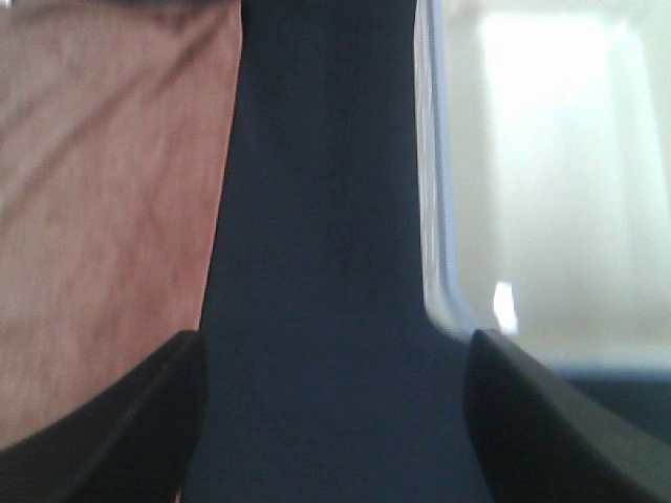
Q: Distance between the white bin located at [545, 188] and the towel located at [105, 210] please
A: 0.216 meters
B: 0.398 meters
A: B
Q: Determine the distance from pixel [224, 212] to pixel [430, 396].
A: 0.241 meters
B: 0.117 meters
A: A
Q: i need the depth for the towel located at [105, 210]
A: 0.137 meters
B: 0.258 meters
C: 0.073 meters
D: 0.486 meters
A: D
